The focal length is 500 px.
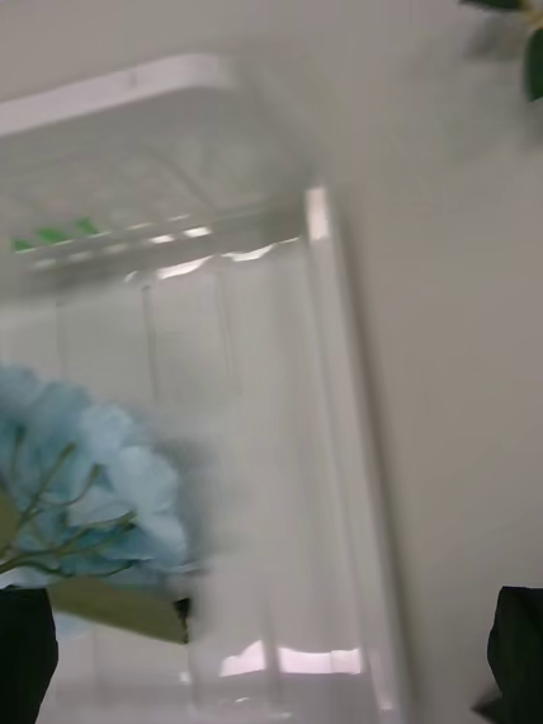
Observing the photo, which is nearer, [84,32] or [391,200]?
[391,200]

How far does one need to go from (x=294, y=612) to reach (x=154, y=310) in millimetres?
197

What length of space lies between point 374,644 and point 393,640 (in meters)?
0.013

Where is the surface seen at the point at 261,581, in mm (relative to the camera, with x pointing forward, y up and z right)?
(292, -128, -6)

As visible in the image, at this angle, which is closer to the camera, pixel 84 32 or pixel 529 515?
pixel 529 515

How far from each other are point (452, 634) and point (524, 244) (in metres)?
0.221

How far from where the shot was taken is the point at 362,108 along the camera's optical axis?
11.54 inches

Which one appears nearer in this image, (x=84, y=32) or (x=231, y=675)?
(x=231, y=675)

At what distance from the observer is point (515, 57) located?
277 mm

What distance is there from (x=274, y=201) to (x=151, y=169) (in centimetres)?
7.3

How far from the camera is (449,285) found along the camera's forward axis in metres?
0.281

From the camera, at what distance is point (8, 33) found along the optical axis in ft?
1.119

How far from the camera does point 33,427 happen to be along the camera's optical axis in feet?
0.856

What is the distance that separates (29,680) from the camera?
3.57 inches

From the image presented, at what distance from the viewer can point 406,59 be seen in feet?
0.948

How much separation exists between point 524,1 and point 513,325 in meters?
0.184

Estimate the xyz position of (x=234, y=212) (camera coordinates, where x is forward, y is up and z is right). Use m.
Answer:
(0.286, 0.086, -0.022)

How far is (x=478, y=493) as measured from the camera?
275mm

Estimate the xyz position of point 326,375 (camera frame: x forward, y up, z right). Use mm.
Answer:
(286, -8, 32)

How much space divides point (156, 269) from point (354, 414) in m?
0.150

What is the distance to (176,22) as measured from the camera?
31.7cm
